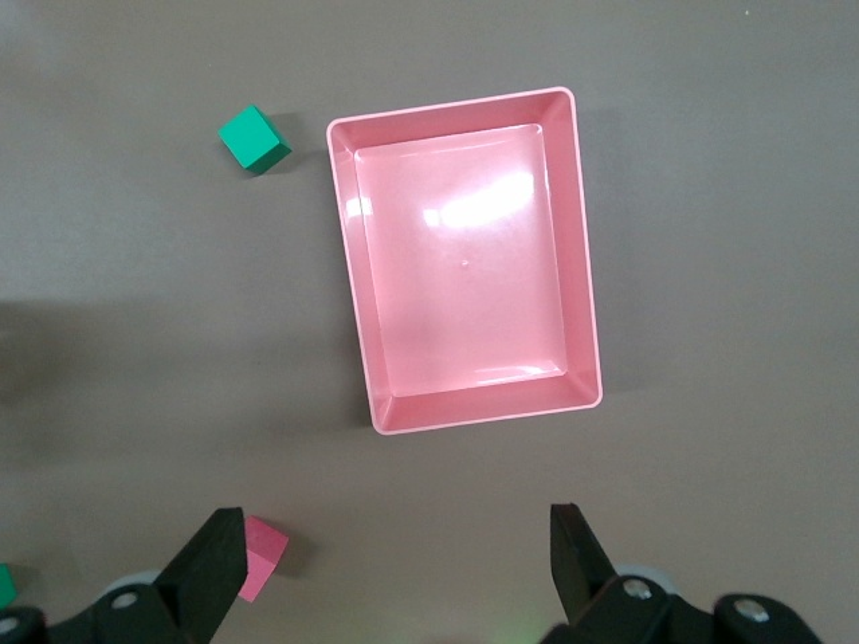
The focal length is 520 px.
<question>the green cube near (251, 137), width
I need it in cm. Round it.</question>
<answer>5 centimetres</answer>
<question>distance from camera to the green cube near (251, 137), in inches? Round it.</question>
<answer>21 inches</answer>
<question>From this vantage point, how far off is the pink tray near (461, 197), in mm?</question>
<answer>599 millimetres</answer>
